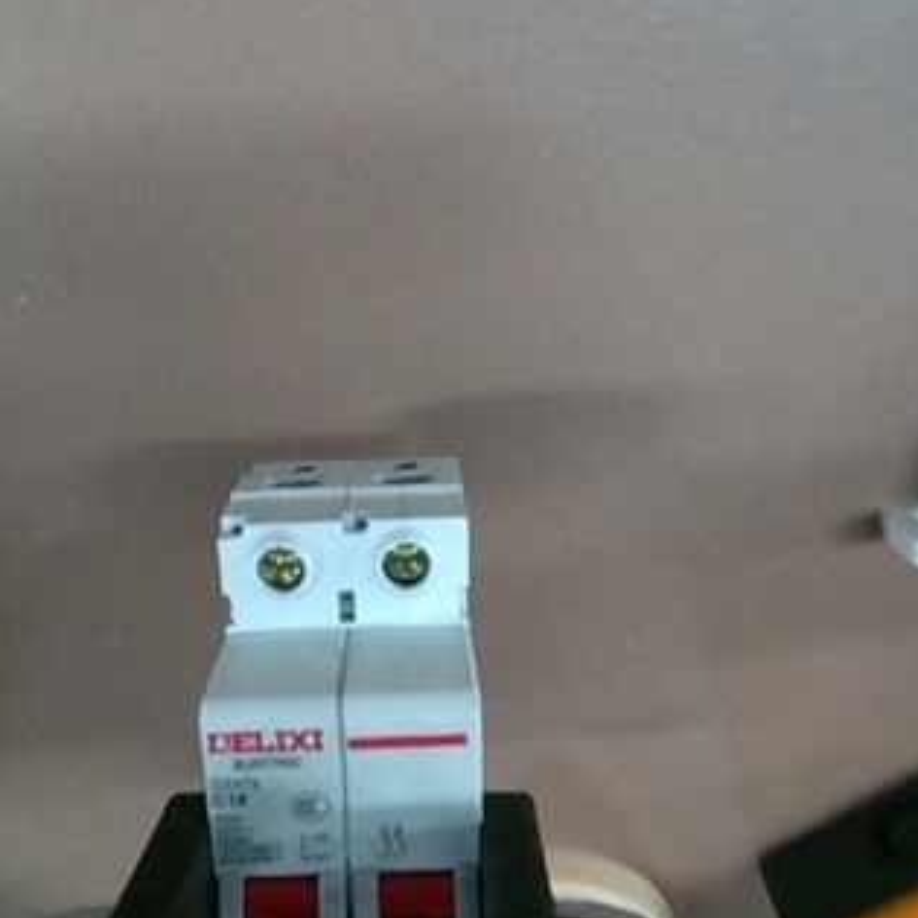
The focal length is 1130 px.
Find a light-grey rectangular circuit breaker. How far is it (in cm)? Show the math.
Position in the image: (348, 703)
Edge pixels: (199, 749), (482, 743)
Size in the image = sqrt((482 - 199)^2 + (749 - 743)^2) = 283 px
Real size: about 3.7 cm
Distance = focal length * real size / size in the image = 1130 * 3.7 / 283 = 14.8 cm
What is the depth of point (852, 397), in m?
0.22
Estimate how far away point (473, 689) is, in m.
0.15
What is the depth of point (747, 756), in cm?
24.9
